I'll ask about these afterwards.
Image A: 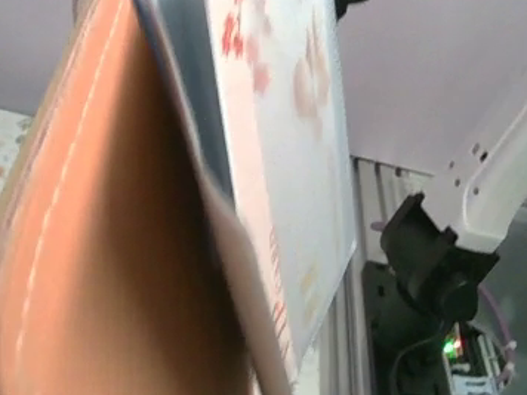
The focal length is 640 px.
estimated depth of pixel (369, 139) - 84.4 cm.
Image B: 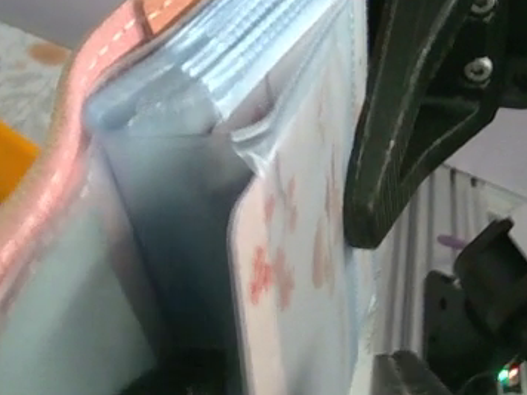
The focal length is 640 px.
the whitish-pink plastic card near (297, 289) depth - 9.1 cm.
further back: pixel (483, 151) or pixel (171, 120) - Pixel (483, 151).
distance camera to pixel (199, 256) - 7.8 cm.
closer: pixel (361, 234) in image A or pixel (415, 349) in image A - Pixel (415, 349) in image A.
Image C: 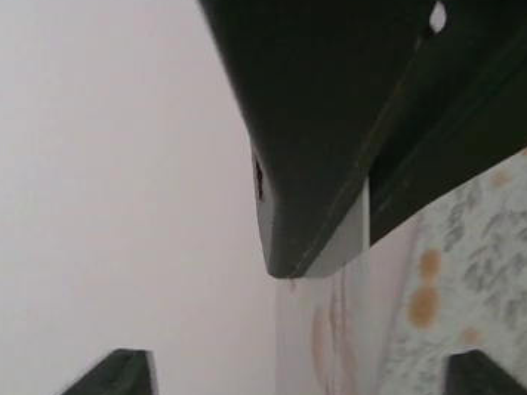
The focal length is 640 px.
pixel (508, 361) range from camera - 48.9 cm.
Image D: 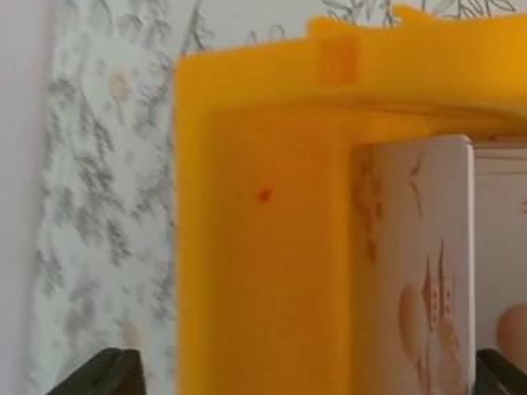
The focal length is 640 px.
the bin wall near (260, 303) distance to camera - 11.6 cm.
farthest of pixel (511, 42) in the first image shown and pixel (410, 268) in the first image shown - Pixel (511, 42) in the first image shown.
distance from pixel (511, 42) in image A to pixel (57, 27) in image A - 55.2 cm.
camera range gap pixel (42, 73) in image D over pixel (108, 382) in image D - 19.4 cm.
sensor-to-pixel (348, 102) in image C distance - 6.3 cm.
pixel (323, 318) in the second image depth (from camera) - 10.9 cm.
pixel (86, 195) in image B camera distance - 6.7 cm.
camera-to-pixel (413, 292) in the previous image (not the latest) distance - 60.9 cm.
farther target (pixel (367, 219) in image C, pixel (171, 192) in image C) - Pixel (171, 192) in image C.
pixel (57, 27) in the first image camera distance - 77.6 cm.
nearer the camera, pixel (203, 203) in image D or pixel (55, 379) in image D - Pixel (203, 203) in image D.
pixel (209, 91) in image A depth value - 7.9 cm.
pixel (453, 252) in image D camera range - 9.7 cm.
